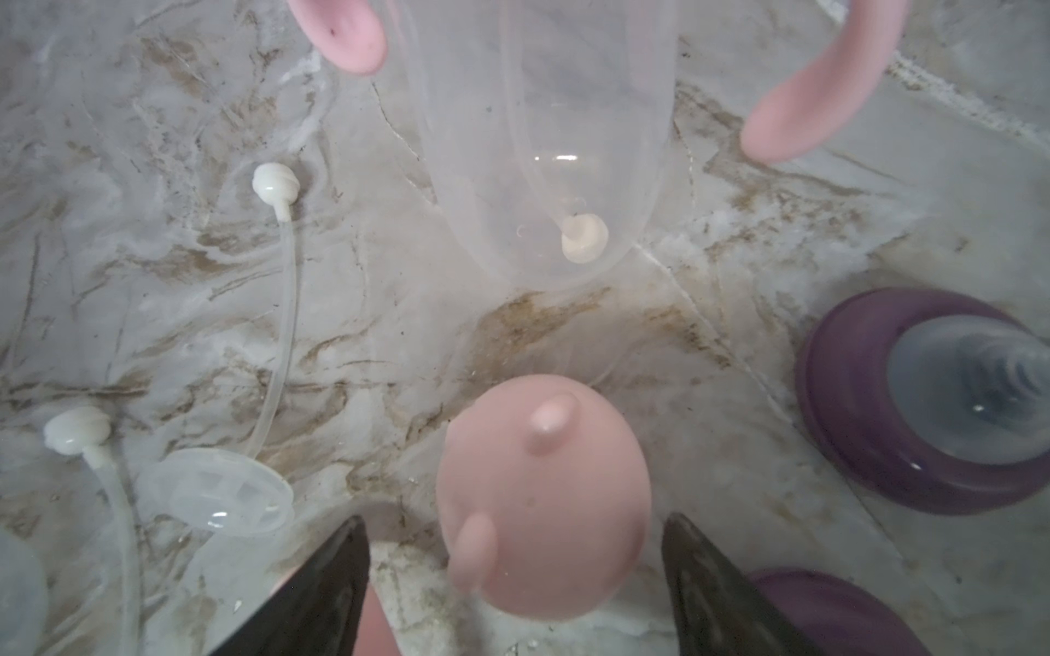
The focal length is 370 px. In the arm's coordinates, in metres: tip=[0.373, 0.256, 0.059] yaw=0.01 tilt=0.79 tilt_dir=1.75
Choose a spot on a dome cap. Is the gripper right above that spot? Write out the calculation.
Dome cap: pixel (546, 499)
Where the gripper would land: (519, 535)
Error right in the picture ~ 0.008 m
Error up in the picture ~ 0.008 m
Picture right, in the arm's axes = (cos(yaw), sin(yaw)) = (cos(0.01), sin(0.01)) = (1.000, 0.010)
Picture up, in the arm's axes = (-sin(yaw), cos(yaw)) = (-0.010, 1.000)
Move = error right * picture right + error up * picture up = 0.008 * (1.000, 0.010) + 0.008 * (-0.010, 1.000) = (0.008, 0.008) m
New position = tip + move = (0.373, 0.256) + (0.008, 0.008) = (0.381, 0.264) m
Distance to move = sqrt(0.008**2 + 0.008**2) = 0.011 m
Lined up (within 0.02 m)? 0.011 < 0.02, so yes
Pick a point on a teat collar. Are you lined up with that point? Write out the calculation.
Teat collar: pixel (848, 396)
Where the gripper would land: (519, 535)
Error right in the picture ~ 0.100 m
Error up in the picture ~ 0.035 m
Picture right, in the arm's axes = (cos(yaw), sin(yaw)) = (cos(0.01), sin(0.01)) = (1.000, 0.010)
Picture up, in the arm's axes = (-sin(yaw), cos(yaw)) = (-0.010, 1.000)
Move = error right * picture right + error up * picture up = 0.100 * (1.000, 0.010) + 0.035 * (-0.010, 1.000) = (0.100, 0.036) m
New position = tip + move = (0.373, 0.256) + (0.100, 0.036) = (0.473, 0.292) m
Distance to move = sqrt(0.100**2 + 0.036**2) = 0.106 m
Lined up (within 0.02 m)? 0.106 >= 0.02, so no
